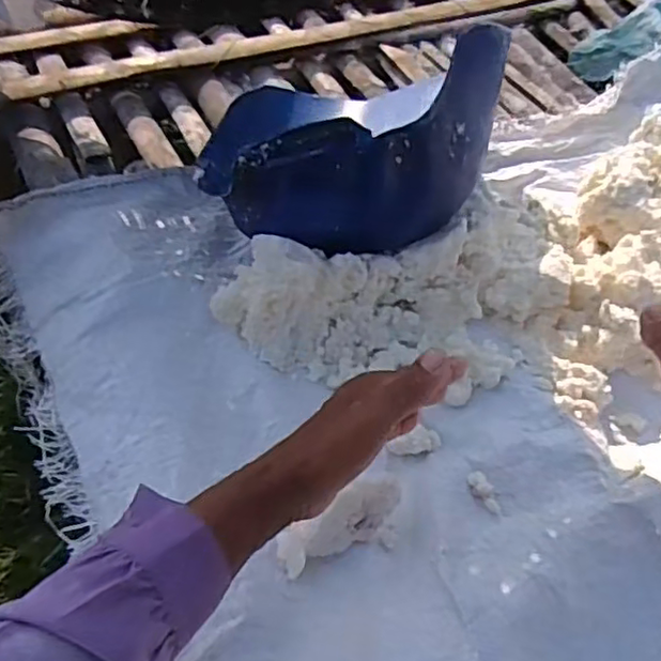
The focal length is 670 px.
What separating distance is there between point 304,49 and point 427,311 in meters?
0.537

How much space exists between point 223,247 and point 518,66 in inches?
23.08

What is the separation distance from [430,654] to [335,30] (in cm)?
87.1

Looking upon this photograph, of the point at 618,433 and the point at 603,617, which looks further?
the point at 618,433

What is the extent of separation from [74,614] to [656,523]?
0.435m

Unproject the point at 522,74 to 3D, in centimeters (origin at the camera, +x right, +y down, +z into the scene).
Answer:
(28.3, -37.7, 99.3)

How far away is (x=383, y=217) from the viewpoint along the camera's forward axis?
60.6 cm

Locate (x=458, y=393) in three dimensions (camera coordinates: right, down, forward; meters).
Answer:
(0.121, 0.059, 0.640)

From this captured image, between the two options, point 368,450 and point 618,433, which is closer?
point 368,450

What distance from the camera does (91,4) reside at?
2.732 ft

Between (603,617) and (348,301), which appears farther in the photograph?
(348,301)

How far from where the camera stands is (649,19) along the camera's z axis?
997 millimetres

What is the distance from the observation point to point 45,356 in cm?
64.6

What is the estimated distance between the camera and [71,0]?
806mm

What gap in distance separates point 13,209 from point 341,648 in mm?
523

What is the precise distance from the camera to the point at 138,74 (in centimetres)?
92.7

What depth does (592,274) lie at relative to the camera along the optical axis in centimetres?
67.1

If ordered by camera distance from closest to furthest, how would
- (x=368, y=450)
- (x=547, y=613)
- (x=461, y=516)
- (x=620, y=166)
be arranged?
(x=368, y=450), (x=547, y=613), (x=461, y=516), (x=620, y=166)

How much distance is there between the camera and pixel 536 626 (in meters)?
0.480

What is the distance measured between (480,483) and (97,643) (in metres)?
0.340

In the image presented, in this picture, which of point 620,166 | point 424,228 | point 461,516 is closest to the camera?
point 461,516

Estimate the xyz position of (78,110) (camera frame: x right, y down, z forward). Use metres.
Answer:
(-0.324, -0.283, 0.867)

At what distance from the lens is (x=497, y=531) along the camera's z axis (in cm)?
53.7
